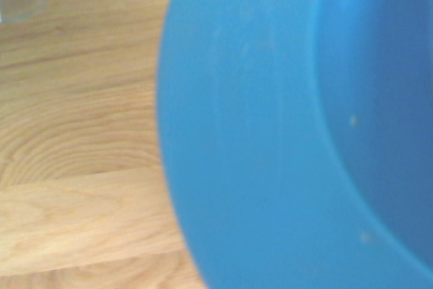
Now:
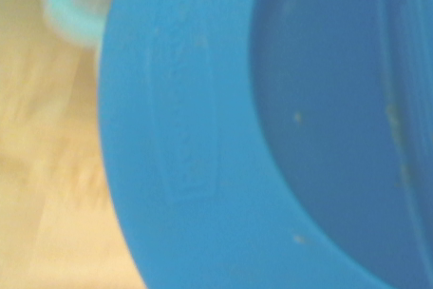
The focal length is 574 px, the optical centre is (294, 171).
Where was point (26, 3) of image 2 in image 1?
out of view
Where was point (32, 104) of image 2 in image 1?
out of view
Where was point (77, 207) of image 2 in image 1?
out of view
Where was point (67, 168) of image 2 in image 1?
out of view
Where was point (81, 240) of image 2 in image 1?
out of view
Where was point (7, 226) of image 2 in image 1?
out of view
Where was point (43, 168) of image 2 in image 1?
out of view
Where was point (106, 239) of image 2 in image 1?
out of view
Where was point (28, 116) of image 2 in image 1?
out of view
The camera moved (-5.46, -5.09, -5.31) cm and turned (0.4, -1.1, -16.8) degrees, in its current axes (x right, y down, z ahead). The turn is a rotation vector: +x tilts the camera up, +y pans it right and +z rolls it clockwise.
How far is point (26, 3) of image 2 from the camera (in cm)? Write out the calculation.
Match in image 1: out of view, so can't triangulate
Estimated depth ≈ 41.0 cm
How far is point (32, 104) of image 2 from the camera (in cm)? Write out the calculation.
Match in image 1: out of view, so can't triangulate
Estimated depth ≈ 39.6 cm
